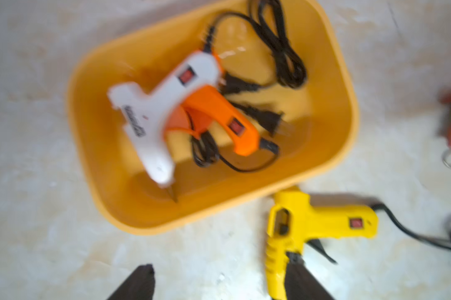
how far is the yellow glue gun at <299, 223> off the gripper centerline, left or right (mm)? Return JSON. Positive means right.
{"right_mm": 85}
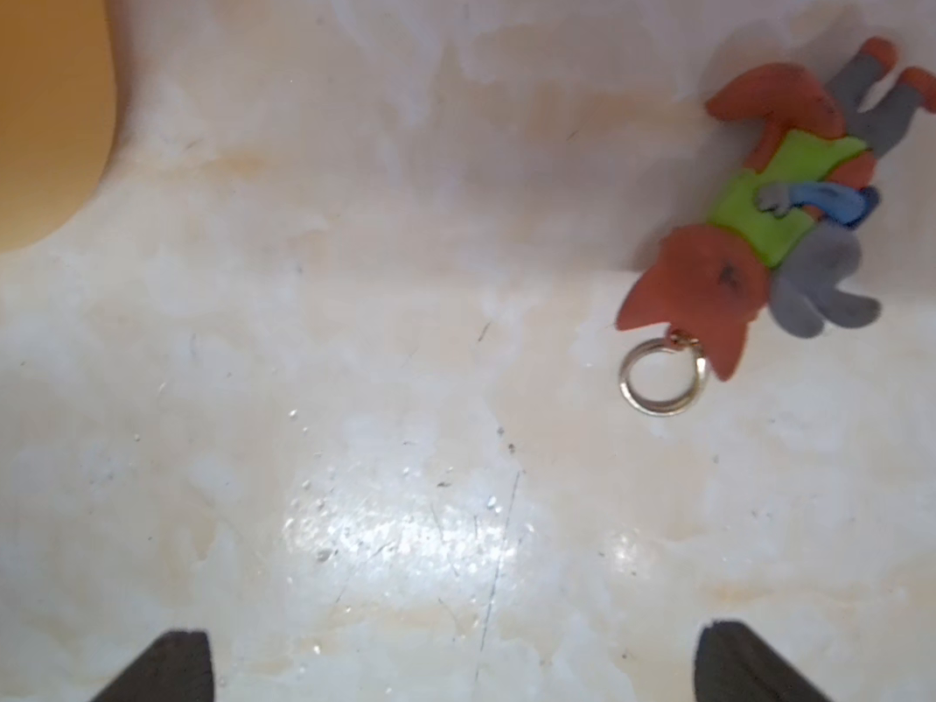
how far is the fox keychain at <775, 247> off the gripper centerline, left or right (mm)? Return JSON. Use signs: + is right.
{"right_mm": 74}
